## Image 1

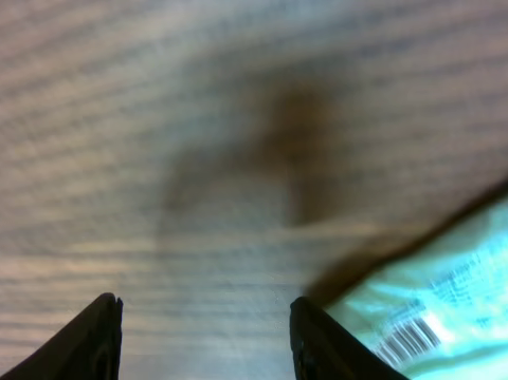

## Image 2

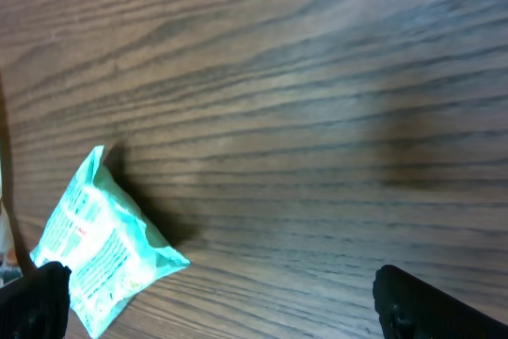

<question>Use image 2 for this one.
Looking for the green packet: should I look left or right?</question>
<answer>left</answer>
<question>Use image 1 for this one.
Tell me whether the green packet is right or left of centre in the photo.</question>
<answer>right</answer>
